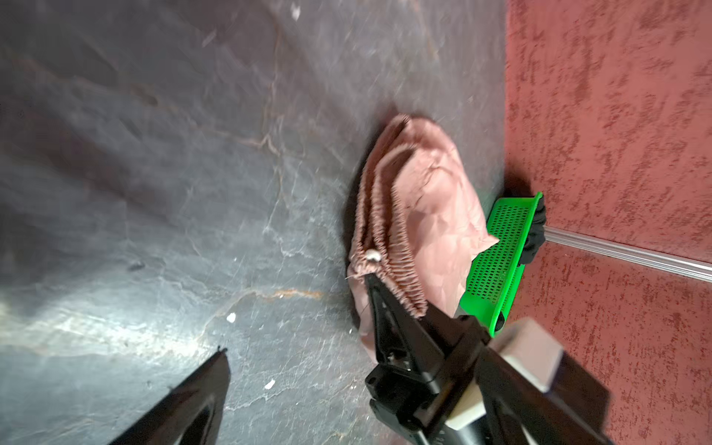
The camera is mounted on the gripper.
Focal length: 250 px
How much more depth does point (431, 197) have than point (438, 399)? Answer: 7 centimeters.
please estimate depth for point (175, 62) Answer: 11 centimeters.
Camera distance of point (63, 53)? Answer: 9 centimeters.
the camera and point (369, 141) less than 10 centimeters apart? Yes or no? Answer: No.
